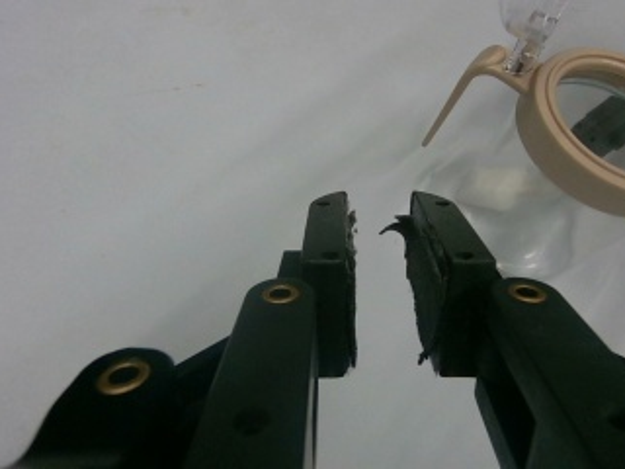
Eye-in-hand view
Of the two, point (416, 194) and point (284, 43), which is closest to the camera?
Point (416, 194).
How much further from the camera does point (168, 212) appear to be than point (405, 385)? Use m.
0.032 m.
Where along the depth axis is point (393, 323), counting from the camera? Use m.
0.212 m.
Estimate the distance from the camera to point (497, 176). Use m.
0.249 m.
what is distance of point (565, 116) to the camera
Use m.
0.177 m.
